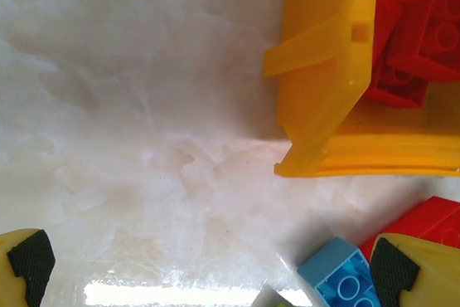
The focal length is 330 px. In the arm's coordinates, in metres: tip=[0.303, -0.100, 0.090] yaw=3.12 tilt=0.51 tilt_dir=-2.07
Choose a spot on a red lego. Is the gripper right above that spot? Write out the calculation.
Red lego: at (440, 221)
Spot straight below the gripper: (171, 193)
Gap right in the image ~ 0.147 m
Gap up in the image ~ -0.016 m
Image right, in the arm's axes = (cos(yaw), sin(yaw)) = (cos(3.12), sin(3.12)) = (-1.000, 0.022)
Image up, in the arm's axes = (-sin(yaw), cos(yaw)) = (-0.022, -1.000)
Move = gap right * image right + gap up * image up = 0.147 * (-1.000, 0.022) + (-0.016) * (-0.022, -1.000) = (-0.147, 0.019) m
New position = tip + move = (0.303, -0.100) + (-0.147, 0.019) = (0.156, -0.081) m
Length of the move = sqrt((-0.147)**2 + 0.019**2) = 0.148 m
Lined up (within 0.02 m)? 0.148 >= 0.02, so no
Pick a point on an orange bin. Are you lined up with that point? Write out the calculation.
Orange bin: at (342, 134)
Spot straight below the gripper: (171, 193)
Gap right in the image ~ 0.067 m
Gap up in the image ~ 0.033 m
Image right, in the arm's axes = (cos(yaw), sin(yaw)) = (cos(3.12), sin(3.12)) = (-1.000, 0.022)
Image up, in the arm's axes = (-sin(yaw), cos(yaw)) = (-0.022, -1.000)
Move = gap right * image right + gap up * image up = 0.067 * (-1.000, 0.022) + 0.033 * (-0.022, -1.000) = (-0.068, -0.032) m
New position = tip + move = (0.303, -0.100) + (-0.068, -0.032) = (0.235, -0.132) m
Length of the move = sqrt((-0.068)**2 + (-0.032)**2) = 0.075 m
Lined up (within 0.02 m)? 0.075 >= 0.02, so no
